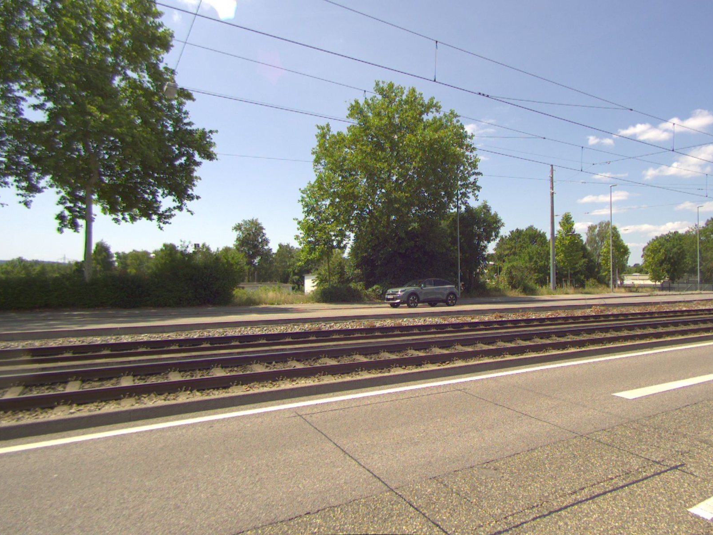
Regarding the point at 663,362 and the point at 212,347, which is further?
the point at 212,347

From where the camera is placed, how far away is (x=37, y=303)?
20680 mm

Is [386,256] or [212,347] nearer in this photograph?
[212,347]

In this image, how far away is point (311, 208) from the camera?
28605 mm

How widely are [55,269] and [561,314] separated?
909 inches

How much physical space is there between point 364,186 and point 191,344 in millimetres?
22700

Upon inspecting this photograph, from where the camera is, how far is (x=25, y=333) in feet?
33.1

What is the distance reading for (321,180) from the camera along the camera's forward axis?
29126 mm

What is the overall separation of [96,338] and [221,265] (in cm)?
1511

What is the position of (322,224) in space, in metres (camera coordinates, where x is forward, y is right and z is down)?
(29.21, -2.18, -2.73)

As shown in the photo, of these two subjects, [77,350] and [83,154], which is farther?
[83,154]

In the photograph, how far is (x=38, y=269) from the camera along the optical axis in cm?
2253

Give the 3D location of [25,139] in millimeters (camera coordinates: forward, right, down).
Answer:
(20929, -15177, -5638)

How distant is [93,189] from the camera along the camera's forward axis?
84.0 ft

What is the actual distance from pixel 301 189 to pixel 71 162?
1266 centimetres

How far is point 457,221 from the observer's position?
35.4 metres

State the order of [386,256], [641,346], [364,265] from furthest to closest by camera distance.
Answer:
[364,265] > [386,256] > [641,346]

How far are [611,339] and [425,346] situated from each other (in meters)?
4.68

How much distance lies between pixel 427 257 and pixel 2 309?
24.1 metres

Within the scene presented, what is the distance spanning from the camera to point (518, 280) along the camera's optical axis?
38495 millimetres

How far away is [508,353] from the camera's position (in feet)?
28.0

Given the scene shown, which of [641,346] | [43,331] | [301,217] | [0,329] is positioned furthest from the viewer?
[301,217]

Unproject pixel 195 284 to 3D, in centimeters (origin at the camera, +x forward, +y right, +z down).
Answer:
(2424, -868, 87)
